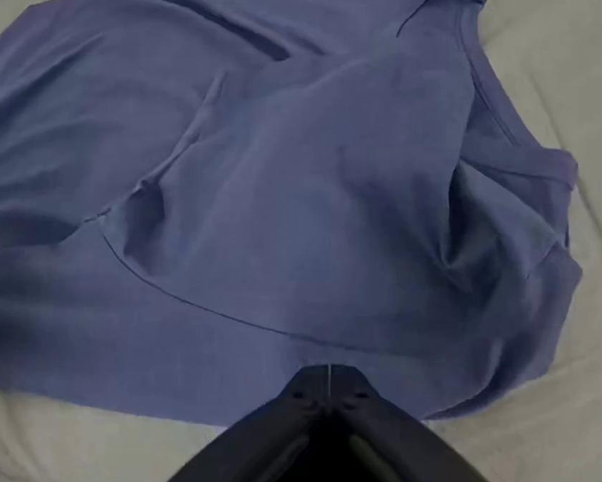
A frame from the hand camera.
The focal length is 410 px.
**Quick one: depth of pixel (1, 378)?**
0.194 meters

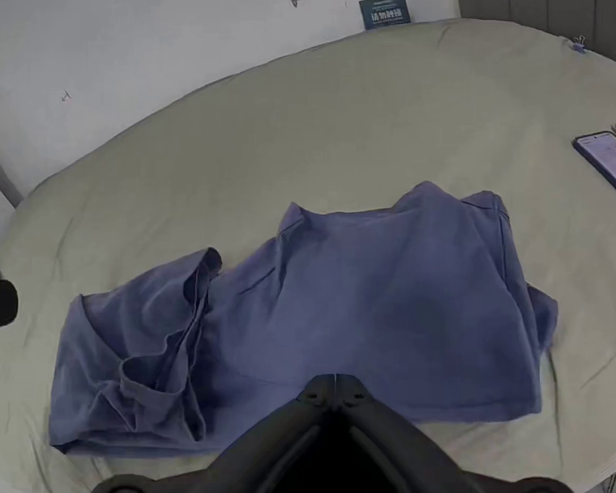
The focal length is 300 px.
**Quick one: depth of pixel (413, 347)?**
0.156 meters

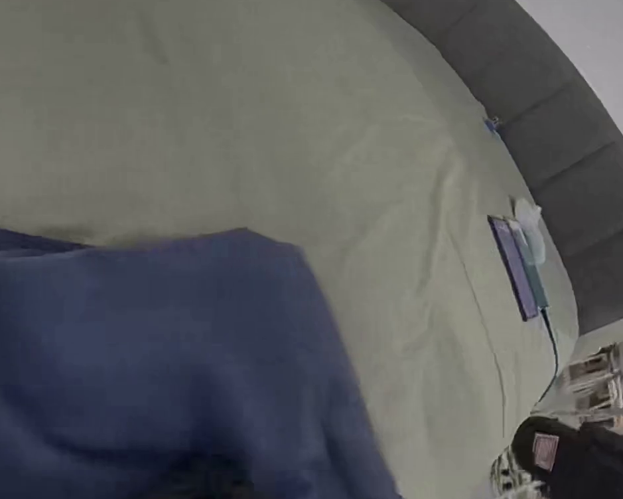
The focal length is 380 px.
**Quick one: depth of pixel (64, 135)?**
0.143 meters

